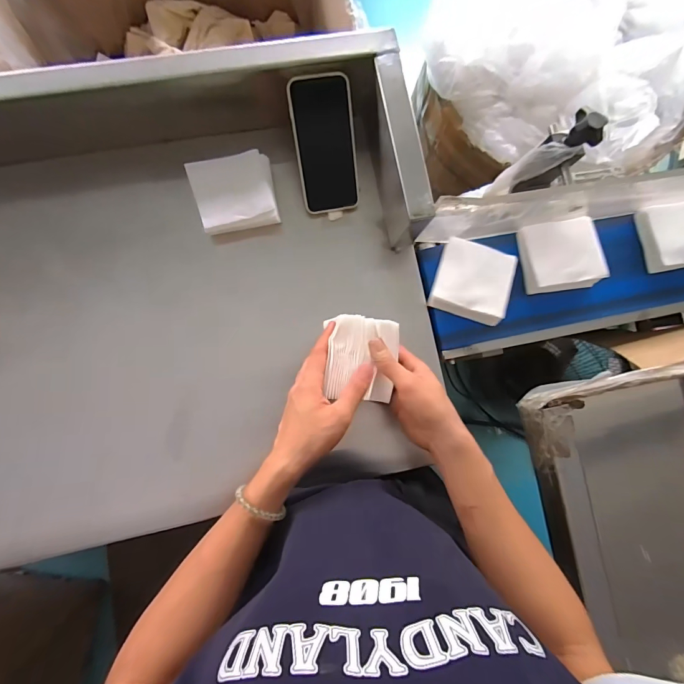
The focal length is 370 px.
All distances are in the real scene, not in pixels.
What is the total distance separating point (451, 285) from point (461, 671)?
1.296 feet

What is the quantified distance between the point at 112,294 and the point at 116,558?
3.333 ft

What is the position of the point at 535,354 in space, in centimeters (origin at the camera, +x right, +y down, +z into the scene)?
(52.7, 3.3, 100.8)

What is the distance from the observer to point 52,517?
44.9 centimetres

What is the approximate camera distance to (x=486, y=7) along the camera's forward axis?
2.572 ft

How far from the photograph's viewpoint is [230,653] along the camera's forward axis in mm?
227

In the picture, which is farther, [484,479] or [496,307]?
[496,307]

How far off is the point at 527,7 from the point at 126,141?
83.5 cm

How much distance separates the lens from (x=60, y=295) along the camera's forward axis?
17.84 inches

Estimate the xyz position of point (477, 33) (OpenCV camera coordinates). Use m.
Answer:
(0.298, -0.678, 0.813)

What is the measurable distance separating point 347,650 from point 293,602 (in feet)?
0.158

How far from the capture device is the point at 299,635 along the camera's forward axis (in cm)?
22.2

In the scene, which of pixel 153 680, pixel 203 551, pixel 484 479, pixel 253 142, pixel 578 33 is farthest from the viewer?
pixel 578 33

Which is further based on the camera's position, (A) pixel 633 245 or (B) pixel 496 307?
(A) pixel 633 245

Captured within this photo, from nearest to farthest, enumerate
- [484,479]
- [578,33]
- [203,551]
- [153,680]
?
[153,680] → [203,551] → [484,479] → [578,33]

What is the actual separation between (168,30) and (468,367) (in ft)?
3.692

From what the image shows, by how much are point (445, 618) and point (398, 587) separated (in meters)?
0.034

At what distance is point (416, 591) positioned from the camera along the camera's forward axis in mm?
251

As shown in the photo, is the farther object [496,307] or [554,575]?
[496,307]

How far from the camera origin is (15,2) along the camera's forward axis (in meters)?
0.641

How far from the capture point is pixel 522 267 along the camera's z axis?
527 mm

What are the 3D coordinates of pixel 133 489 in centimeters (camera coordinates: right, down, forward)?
(-26.5, 18.7, 46.9)

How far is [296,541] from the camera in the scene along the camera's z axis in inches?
12.28
